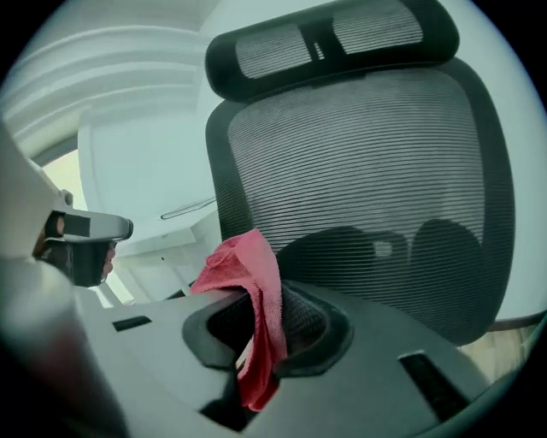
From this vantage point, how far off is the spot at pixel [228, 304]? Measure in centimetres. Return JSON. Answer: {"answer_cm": 6.1}
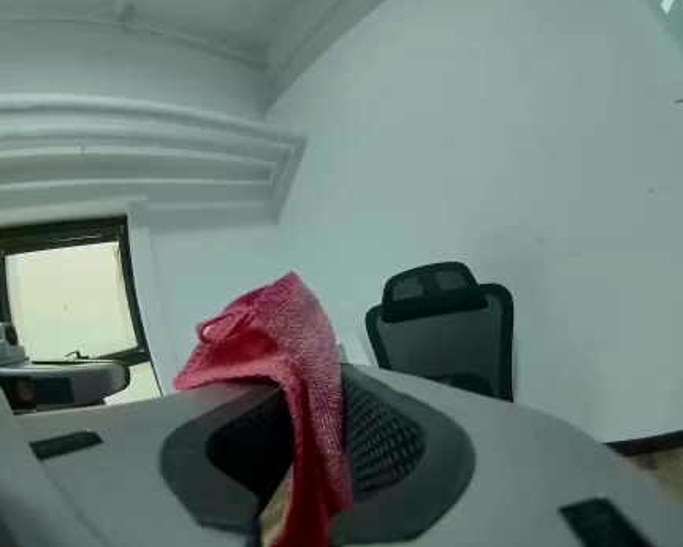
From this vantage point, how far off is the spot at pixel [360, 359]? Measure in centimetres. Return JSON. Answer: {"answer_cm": 103.1}
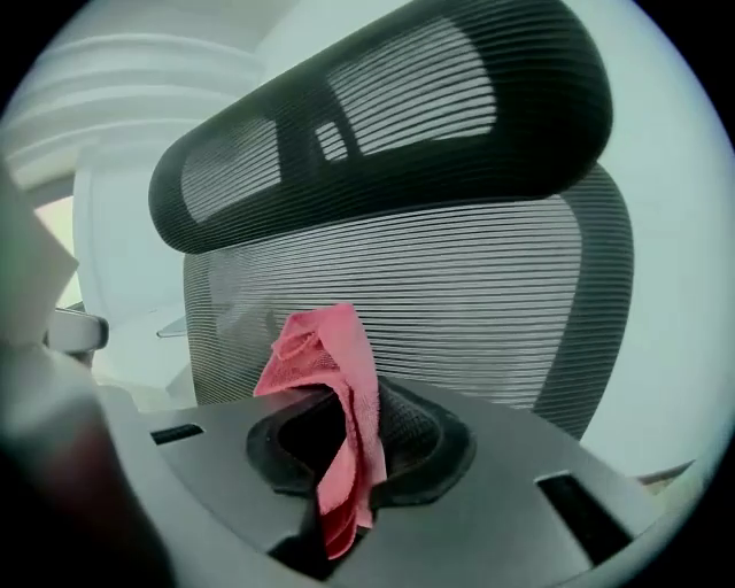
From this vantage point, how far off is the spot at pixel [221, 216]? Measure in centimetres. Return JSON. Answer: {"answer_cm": 13.8}
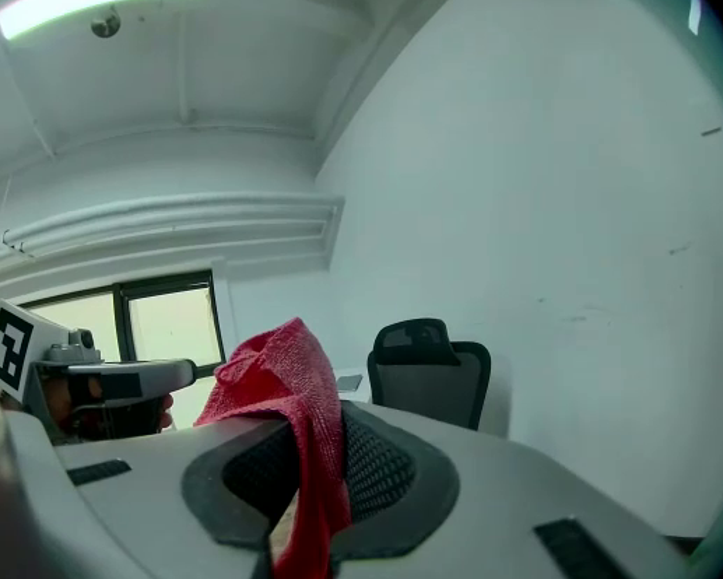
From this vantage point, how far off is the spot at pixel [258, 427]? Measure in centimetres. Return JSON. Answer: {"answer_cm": 6.5}
